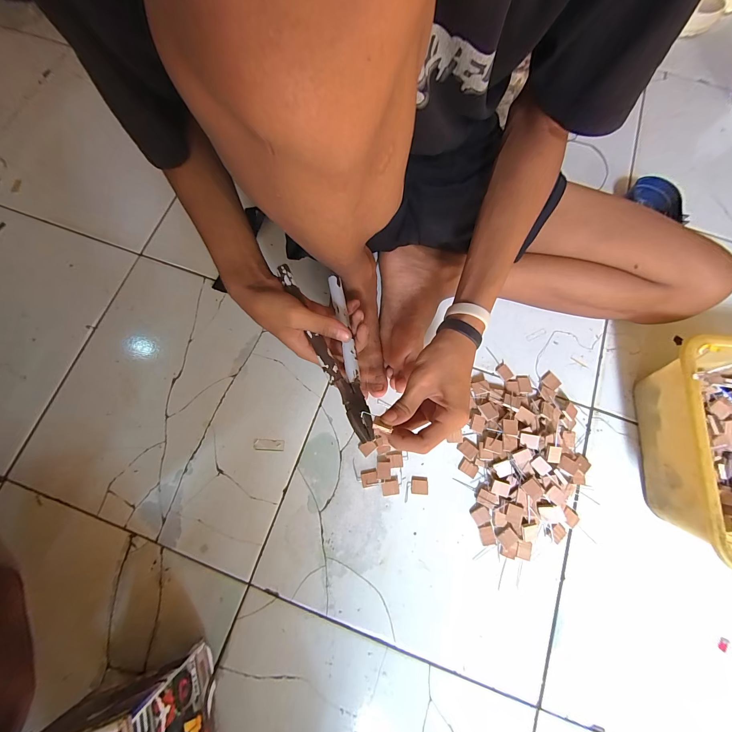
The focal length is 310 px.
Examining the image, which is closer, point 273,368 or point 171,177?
point 171,177

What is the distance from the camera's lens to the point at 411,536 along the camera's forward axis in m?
0.442

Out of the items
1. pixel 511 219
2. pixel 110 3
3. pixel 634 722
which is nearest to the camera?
pixel 110 3

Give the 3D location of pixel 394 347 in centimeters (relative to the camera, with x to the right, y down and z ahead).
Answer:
(4.2, -2.7, 45.6)

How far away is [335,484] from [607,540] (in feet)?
1.291

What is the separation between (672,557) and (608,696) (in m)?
0.201

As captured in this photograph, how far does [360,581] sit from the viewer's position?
427mm

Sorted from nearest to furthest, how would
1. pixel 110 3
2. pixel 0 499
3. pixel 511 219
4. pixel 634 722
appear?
pixel 110 3, pixel 511 219, pixel 634 722, pixel 0 499

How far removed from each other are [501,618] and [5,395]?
80.5cm

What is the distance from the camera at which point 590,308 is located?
48.6 centimetres

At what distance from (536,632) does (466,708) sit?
12.9cm

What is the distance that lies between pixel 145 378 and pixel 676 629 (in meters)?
0.846

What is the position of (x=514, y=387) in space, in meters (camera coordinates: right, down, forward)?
(0.234, 0.034, 0.491)

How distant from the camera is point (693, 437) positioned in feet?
1.188

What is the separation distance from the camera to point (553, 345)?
1.692ft

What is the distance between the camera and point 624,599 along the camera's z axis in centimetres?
42.5

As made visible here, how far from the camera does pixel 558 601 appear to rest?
0.423 metres

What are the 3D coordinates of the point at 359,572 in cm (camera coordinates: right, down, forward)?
(-0.9, 28.4, 42.9)

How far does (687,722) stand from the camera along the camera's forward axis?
15.26 inches

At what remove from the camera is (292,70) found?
0.299 feet

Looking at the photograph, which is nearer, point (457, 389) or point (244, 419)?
point (457, 389)

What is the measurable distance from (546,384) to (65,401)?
761mm

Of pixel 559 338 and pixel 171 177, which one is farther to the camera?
pixel 559 338
